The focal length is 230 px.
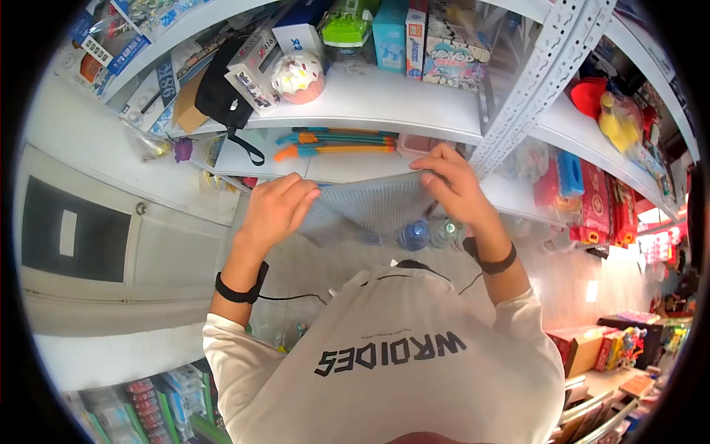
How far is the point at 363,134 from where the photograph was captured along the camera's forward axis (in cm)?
106.1

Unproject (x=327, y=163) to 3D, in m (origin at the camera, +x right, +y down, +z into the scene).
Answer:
(-0.158, -0.274, 1.090)

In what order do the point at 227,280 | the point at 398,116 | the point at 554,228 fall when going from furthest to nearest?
the point at 554,228
the point at 398,116
the point at 227,280

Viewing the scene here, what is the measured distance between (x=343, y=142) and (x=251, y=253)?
889mm

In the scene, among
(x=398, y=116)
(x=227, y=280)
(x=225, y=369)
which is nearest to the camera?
(x=225, y=369)

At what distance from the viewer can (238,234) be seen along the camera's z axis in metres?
0.319

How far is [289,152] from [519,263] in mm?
1140

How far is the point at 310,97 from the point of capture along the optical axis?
580 millimetres

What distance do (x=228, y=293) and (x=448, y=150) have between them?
426mm

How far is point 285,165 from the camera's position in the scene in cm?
115.0

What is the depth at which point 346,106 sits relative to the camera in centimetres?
58.6

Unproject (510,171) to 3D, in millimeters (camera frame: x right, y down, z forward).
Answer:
(728, -231, 905)

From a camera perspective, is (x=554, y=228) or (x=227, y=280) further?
(x=554, y=228)

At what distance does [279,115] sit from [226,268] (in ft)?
1.610

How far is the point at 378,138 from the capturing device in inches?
41.86

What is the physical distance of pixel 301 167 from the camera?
1129 mm

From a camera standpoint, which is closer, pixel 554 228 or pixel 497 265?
pixel 497 265

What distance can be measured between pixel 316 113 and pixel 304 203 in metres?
0.394

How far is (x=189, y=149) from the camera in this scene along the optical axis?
86.0 cm

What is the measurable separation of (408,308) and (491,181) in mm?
987

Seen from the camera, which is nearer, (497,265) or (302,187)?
(302,187)

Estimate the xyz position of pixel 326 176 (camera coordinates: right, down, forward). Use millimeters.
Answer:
(-160, -208, 1086)

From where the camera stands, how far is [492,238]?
0.331 metres
